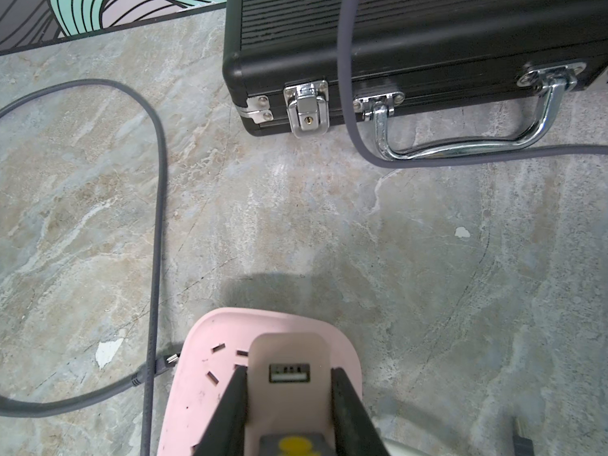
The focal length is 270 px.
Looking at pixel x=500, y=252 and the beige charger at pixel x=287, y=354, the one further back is pixel x=500, y=252.
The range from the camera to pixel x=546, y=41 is sixteen centimetres.
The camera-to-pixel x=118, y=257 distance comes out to twenty centimetres.
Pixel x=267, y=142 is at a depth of twenty-two centimetres.
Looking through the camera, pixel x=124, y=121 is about twenty-five centimetres away.
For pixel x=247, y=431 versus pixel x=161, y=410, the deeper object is pixel x=161, y=410.
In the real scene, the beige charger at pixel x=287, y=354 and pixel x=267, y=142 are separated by eighteen centimetres, point to point.
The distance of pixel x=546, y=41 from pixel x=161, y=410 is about thirty-one centimetres.
